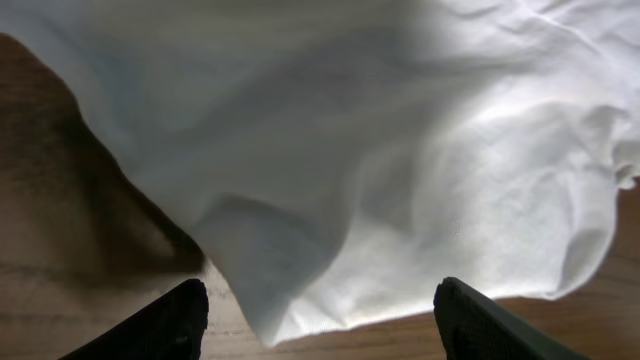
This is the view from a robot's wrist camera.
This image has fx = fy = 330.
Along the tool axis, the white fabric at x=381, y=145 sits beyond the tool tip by 2.9 centimeters.
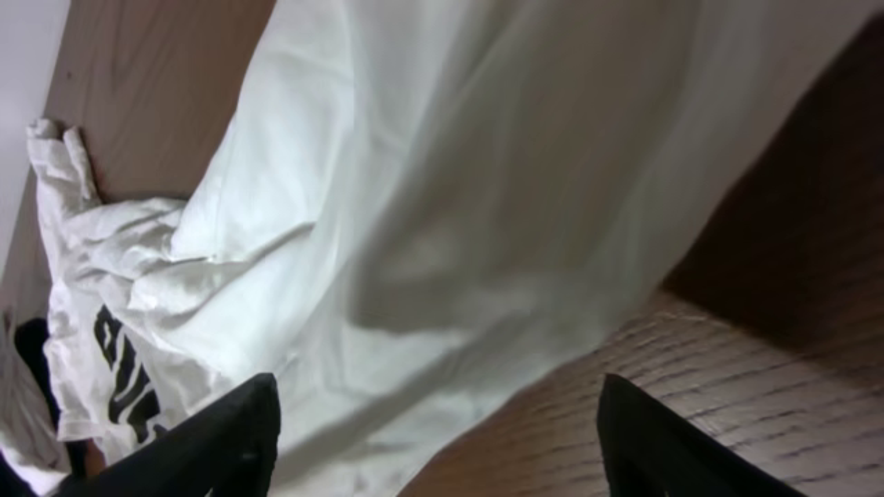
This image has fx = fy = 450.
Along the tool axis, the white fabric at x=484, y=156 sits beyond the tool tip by 6.8 centimeters.
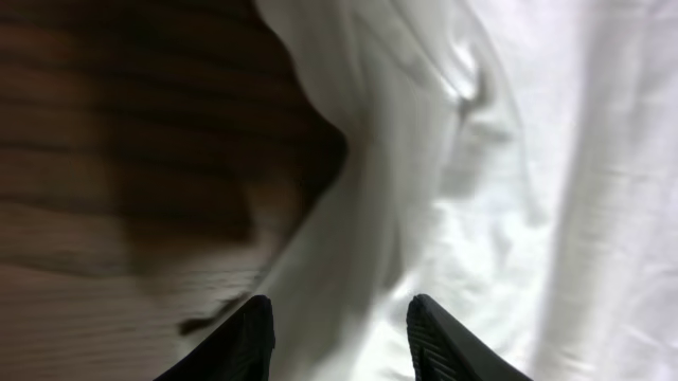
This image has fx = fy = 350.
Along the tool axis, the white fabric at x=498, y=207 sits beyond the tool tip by 5.6 centimeters.
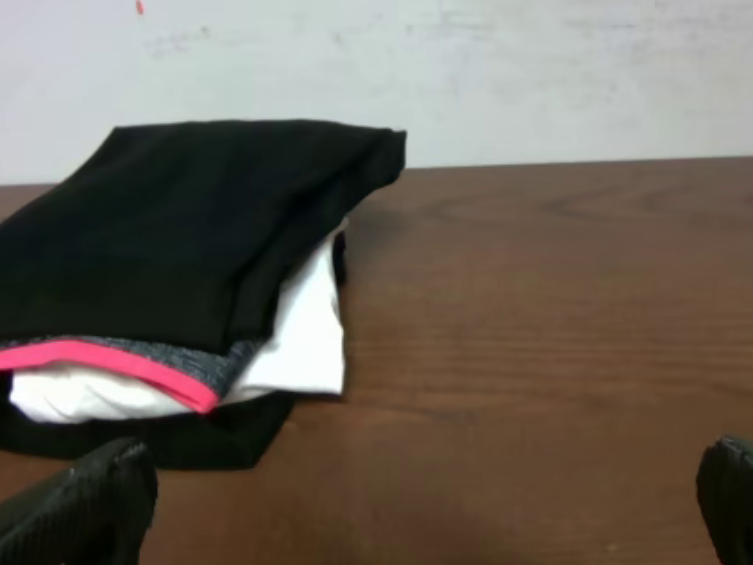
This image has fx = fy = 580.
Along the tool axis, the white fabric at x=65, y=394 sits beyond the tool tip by 15.7 centimeters.
